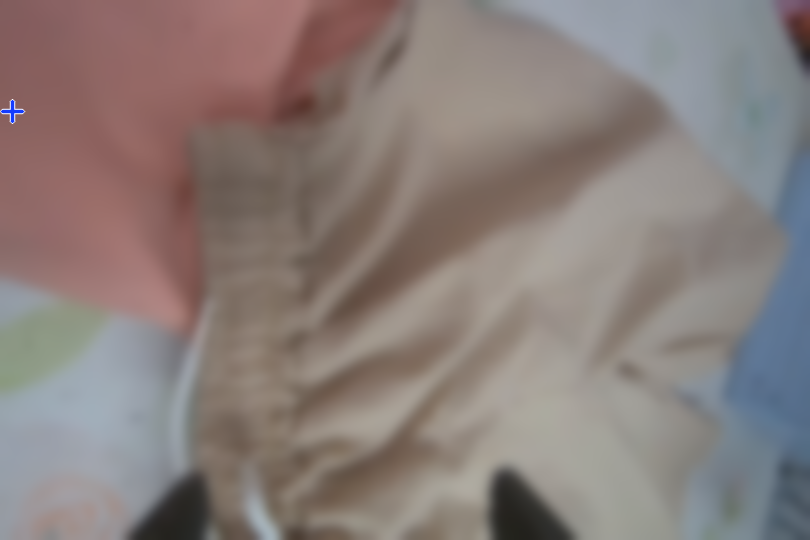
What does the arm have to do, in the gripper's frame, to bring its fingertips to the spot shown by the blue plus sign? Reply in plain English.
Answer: To get to the spot shown by the blue plus sign: 4.3 in to the left, 2.9 in up and 3.0 in forward.
